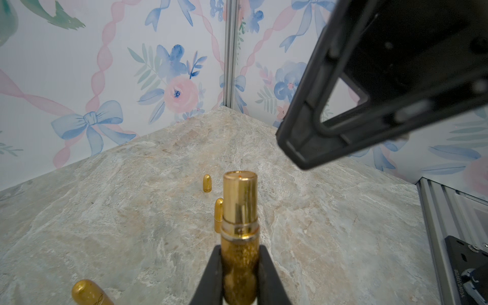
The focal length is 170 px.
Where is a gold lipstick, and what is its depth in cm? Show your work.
Position in the image: (239, 228)
Edges: (221, 238), (258, 238)
Size in pixels = 258 - 221 = 37 px
Actual size ≈ 1.6 cm
Distance from the camera = focal length × actual size / size in pixels = 170 × 1.6 / 37 = 7.4 cm
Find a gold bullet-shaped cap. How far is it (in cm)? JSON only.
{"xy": [87, 293], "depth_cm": 17.6}
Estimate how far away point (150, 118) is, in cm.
53.7
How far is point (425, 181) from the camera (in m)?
0.470
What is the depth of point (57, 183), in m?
0.354
